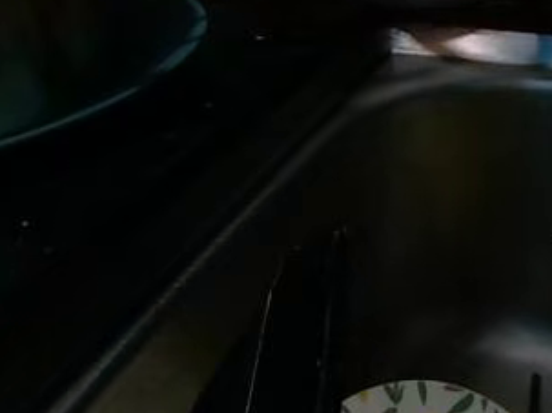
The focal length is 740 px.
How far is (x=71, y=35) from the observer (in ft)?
1.082

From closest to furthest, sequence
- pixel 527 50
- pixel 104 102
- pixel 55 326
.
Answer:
pixel 55 326
pixel 104 102
pixel 527 50

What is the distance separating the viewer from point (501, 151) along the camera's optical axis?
1.249 ft

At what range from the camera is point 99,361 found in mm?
253

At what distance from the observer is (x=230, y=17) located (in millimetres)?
426

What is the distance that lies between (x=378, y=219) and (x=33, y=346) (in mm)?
193

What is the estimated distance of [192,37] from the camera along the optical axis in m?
0.337

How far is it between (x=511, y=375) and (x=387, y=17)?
22.5 centimetres

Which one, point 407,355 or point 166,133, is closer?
point 166,133

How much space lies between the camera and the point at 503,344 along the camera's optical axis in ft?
1.424

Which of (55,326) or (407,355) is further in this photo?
(407,355)

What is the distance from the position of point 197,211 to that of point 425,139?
0.468 ft

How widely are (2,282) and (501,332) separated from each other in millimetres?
290

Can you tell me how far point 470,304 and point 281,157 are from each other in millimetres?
166

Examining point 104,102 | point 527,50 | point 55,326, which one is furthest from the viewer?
point 527,50

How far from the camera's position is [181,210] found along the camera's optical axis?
29.4 cm

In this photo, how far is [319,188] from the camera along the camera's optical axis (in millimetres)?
352

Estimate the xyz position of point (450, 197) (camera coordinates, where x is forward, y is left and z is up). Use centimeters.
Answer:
(39.0, -9.4, 0.5)

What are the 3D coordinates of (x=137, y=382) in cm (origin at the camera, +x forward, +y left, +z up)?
(26.4, 4.6, -5.9)

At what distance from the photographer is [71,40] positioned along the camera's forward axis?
33.1 centimetres

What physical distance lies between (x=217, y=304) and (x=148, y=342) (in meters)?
0.037

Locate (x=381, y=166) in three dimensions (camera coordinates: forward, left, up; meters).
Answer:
(0.378, -0.055, 0.021)

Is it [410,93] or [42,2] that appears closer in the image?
[42,2]
